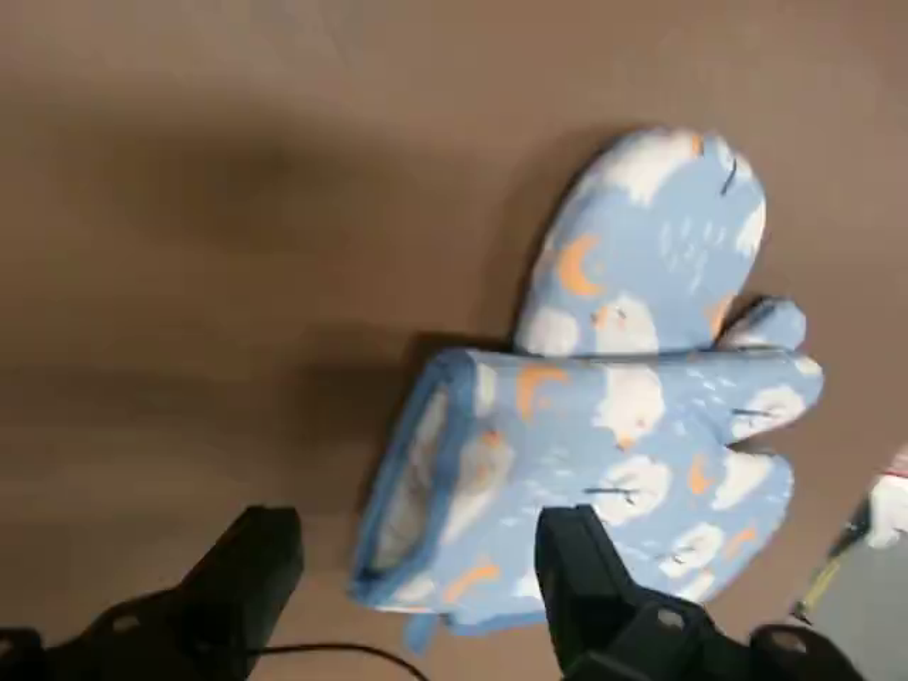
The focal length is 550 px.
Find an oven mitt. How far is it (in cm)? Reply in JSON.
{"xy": [654, 237], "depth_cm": 21.6}
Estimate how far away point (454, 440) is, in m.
0.20
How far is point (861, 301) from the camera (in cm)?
31.8
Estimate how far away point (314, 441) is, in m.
0.23
